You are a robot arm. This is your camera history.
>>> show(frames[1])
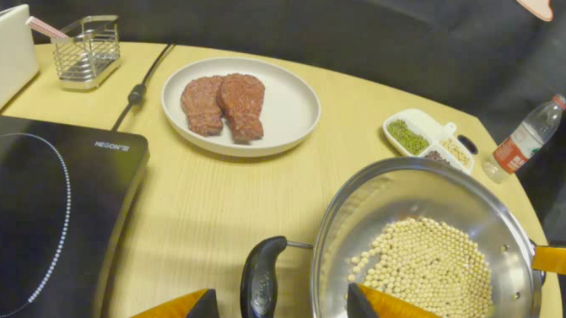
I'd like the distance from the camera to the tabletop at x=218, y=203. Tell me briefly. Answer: Roughly 10.3 inches from the viewpoint.
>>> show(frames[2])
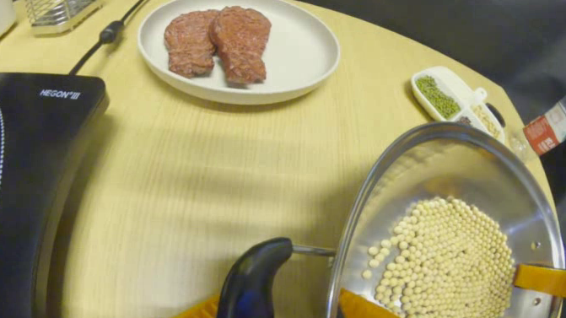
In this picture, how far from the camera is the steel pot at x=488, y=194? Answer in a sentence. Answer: I'd estimate 8.4 inches.
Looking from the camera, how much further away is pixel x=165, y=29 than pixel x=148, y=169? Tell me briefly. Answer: 2.4 inches more distance.
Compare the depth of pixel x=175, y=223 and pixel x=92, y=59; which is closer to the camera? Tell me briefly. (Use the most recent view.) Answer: Pixel x=175, y=223.
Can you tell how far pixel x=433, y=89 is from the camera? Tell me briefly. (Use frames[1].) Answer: 24.5 inches, roughly.
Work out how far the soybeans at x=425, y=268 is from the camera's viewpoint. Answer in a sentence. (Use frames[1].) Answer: The camera is 9.4 inches from the soybeans at x=425, y=268.
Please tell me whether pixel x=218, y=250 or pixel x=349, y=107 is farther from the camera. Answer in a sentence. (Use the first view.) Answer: Pixel x=349, y=107 is the more distant one.
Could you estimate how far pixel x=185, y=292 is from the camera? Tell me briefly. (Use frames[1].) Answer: 7.4 inches, roughly.
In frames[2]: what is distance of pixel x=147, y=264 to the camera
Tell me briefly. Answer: About 5.9 inches.
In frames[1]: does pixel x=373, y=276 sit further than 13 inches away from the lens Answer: no
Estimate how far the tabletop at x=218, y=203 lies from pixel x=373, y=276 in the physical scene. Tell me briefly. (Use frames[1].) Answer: Estimated: 6.8 inches.
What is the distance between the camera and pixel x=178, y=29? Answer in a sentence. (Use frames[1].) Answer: The depth is 19.1 inches.
